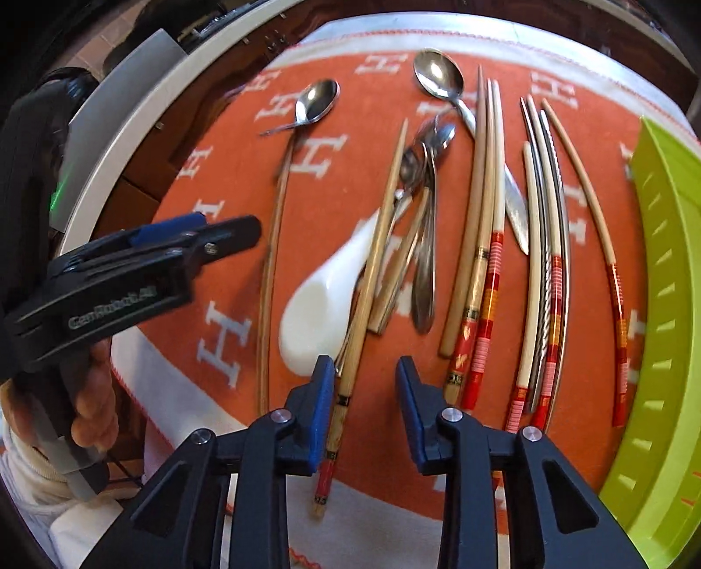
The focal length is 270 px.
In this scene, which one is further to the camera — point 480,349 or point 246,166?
point 246,166

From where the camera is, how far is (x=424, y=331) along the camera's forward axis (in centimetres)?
12.1

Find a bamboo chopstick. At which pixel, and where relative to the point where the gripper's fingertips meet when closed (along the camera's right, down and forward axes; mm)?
(373, 262), offset (4, -55, 0)

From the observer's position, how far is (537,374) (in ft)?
0.32

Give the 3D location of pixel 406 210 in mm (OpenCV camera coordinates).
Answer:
(24, -49, 140)

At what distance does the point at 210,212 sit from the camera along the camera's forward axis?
0.632ft

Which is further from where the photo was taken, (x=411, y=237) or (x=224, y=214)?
(x=224, y=214)

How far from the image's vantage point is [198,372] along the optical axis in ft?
0.50

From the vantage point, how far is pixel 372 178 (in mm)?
153

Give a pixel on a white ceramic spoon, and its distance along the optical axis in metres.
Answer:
[319, 298], 0.121 metres

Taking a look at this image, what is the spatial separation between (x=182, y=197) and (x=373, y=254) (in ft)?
0.75

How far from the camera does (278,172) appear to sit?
17.9 cm

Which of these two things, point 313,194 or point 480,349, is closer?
point 480,349

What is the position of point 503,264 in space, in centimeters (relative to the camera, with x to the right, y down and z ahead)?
(6.9, -1.8, 11.9)

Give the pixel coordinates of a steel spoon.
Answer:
(438,74)

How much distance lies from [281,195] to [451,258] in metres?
0.12

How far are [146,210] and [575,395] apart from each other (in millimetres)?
500

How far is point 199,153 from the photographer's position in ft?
0.78

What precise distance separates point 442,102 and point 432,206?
0.11 m

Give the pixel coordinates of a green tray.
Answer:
[666,306]

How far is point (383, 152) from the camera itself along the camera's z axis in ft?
0.52
